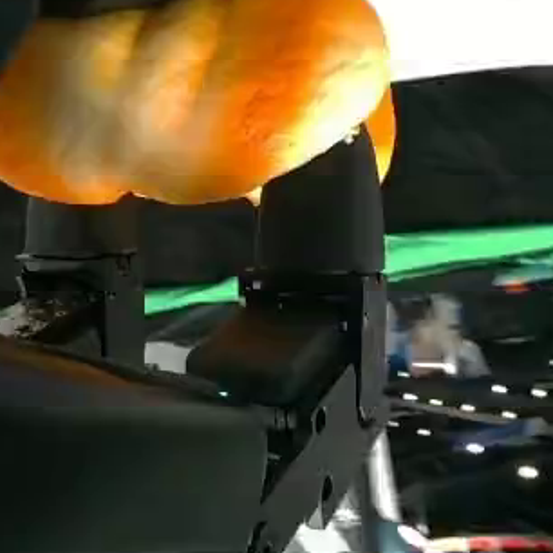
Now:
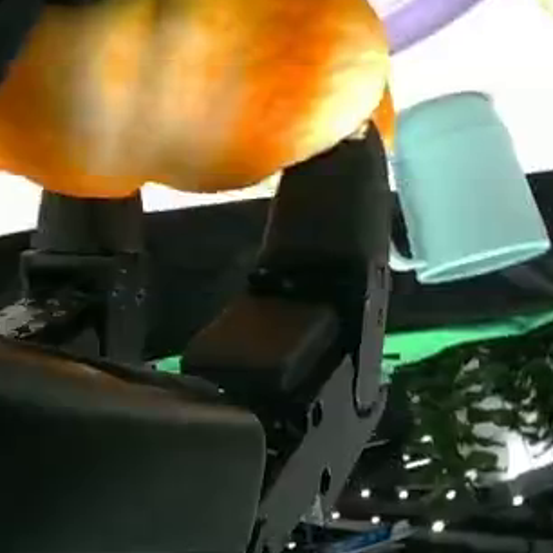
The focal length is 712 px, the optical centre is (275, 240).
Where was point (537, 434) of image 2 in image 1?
out of view
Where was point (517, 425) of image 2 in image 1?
out of view
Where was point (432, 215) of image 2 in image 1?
out of view
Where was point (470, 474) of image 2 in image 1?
out of view
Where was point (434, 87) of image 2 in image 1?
out of view
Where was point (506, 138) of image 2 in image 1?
out of view
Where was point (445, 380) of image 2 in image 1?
out of view
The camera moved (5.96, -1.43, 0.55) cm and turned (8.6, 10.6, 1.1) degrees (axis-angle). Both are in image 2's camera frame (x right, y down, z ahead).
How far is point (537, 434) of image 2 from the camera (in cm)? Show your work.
Same point in image 1: out of view, so can't triangulate
Estimated depth ≈ 402.5 cm
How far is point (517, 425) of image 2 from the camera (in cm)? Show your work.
Same point in image 1: out of view, so can't triangulate
Estimated depth ≈ 403.7 cm
